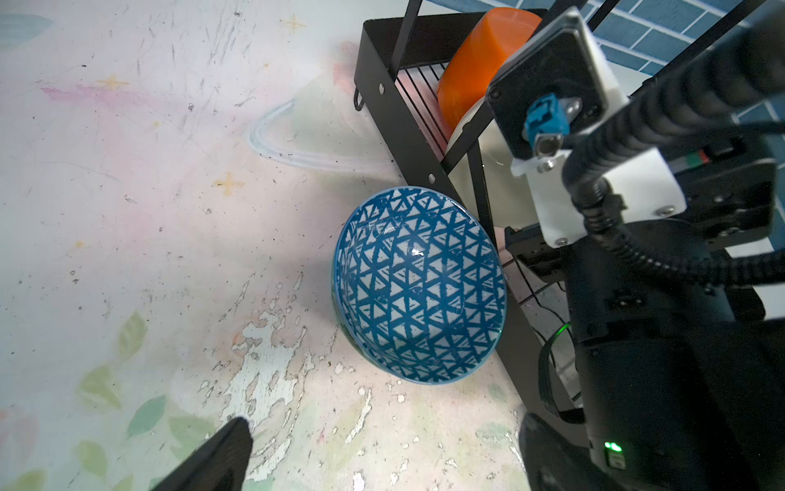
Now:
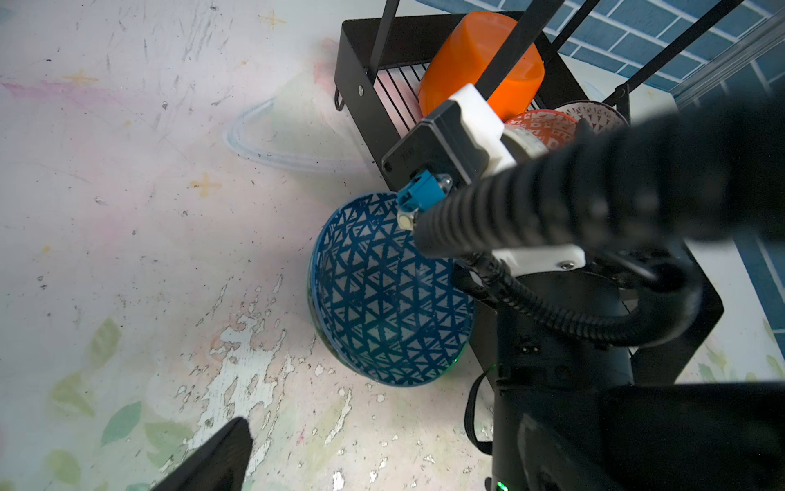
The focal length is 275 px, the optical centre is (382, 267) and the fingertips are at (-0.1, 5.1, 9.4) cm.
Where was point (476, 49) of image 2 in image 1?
[498, 44]
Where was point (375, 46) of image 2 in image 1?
[398, 44]
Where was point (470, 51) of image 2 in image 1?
[492, 47]
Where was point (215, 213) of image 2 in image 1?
[238, 211]
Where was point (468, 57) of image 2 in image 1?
[489, 53]
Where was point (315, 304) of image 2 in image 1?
[338, 300]
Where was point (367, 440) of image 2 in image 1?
[388, 441]
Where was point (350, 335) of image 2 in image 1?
[375, 332]
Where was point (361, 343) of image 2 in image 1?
[386, 340]
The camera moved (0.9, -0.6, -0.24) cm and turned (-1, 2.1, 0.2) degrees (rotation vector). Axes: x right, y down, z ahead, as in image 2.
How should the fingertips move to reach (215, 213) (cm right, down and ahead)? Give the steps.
In image 1: (238, 211)
Lens distortion: small
Corrected for the turn = (238, 211) rotated by (1, -2.1, -0.2) degrees = (224, 205)
Shift in x = 224 - 215 = 9 px, too small to triangulate
Depth by eye: about 24.4 cm
Right of the camera: about -14.8 cm
Down from the camera: about -4.6 cm
From the fingertips = (right, down, depth) - fingertips = (-14.8, -4.6, 24.4) - (-0.1, 5.1, 9.4) = (-14.7, -9.7, 15.0) cm
Would closing now pinch that exact spot? no
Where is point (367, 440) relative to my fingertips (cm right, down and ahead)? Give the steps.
In image 1: (388, 441)
Lens distortion: small, but non-square pixels can throw off triangulation
Depth by eye: about 22.8 cm
Right of the camera: about -1.1 cm
Down from the camera: about 13.3 cm
From the fingertips = (right, down, depth) - fingertips = (-1.1, 13.3, 22.8) - (-0.1, 5.1, 9.4) = (-1.0, 8.2, 13.4) cm
Would closing now pinch that exact spot? no
